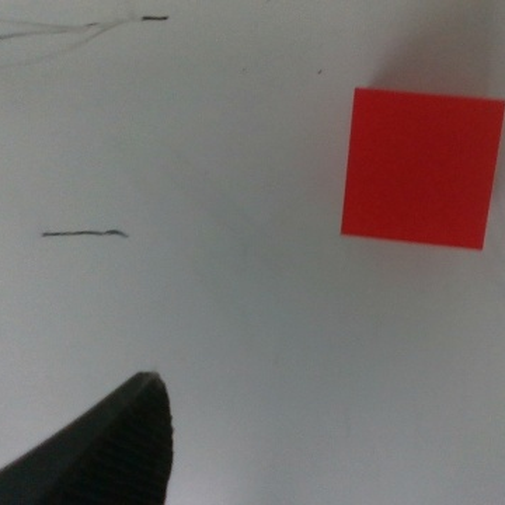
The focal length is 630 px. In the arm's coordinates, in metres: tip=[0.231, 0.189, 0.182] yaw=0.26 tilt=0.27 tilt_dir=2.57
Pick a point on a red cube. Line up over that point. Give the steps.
Red cube: at (421, 167)
Where the gripper would land: (411, 272)
Gap right in the picture ≈ 0.005 m
Gap up in the picture ≈ 0.045 m
Picture right, in the arm's axes = (cos(yaw), sin(yaw)) = (cos(0.26), sin(0.26)) = (0.966, 0.257)
Picture up, in the arm's axes = (-sin(yaw), cos(yaw)) = (-0.257, 0.966)
Move = gap right × picture right + gap up × picture up = 0.005 × (0.966, 0.257) + 0.045 × (-0.257, 0.966) = (-0.007, 0.045) m
Goal = tip + move = (0.231, 0.189) + (-0.007, 0.045) = (0.224, 0.234) m
Length of the move = √((-0.007)² + 0.045²) = 0.046 m
Already lined up (within 0.02 m)? 0.046 ≥ 0.02, so no
